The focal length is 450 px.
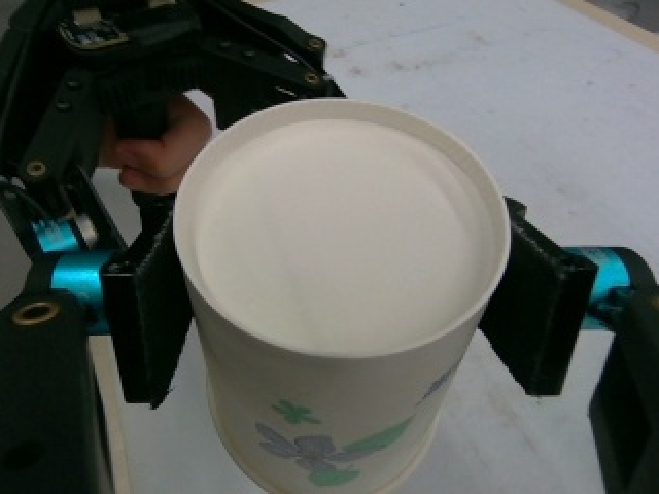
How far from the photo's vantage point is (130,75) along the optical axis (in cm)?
15.7

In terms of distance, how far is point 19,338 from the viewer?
2.26 inches

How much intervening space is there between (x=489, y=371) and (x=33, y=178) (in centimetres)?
20.7

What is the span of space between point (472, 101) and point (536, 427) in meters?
0.259

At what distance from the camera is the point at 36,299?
66 mm

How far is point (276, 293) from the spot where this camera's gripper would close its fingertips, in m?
0.040

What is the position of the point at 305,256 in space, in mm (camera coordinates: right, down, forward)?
(-4, 2, 78)

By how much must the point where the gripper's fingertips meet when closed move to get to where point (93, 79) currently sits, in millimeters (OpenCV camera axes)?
(-80, -64, 34)

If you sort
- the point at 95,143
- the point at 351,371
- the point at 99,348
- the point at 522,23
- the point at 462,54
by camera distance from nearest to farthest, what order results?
the point at 351,371 < the point at 95,143 < the point at 99,348 < the point at 462,54 < the point at 522,23

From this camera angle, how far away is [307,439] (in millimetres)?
84

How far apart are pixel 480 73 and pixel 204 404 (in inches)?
13.96

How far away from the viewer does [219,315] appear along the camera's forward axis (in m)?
0.069

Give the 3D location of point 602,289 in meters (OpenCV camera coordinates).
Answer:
(0.046, 0.007, 0.079)

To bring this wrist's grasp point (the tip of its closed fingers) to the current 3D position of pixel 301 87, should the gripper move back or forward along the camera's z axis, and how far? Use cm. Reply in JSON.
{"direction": "forward", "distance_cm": 5.4}

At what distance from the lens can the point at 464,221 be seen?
84mm

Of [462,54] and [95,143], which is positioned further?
[462,54]

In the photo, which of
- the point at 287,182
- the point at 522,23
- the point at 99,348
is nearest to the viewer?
the point at 287,182

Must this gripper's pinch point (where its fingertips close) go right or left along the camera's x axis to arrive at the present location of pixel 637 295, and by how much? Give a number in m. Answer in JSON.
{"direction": "right", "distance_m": 0.049}

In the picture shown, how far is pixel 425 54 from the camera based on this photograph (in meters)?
0.420

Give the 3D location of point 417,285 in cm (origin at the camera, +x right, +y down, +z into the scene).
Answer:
(1.4, 0.6, 7.7)

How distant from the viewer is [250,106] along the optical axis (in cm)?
17.2

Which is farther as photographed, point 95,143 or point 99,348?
point 99,348

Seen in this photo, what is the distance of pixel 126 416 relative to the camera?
0.201 m

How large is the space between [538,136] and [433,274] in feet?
1.024

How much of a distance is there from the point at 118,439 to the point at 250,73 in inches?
6.61

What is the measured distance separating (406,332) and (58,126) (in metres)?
0.124

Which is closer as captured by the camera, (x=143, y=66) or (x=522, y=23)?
(x=143, y=66)
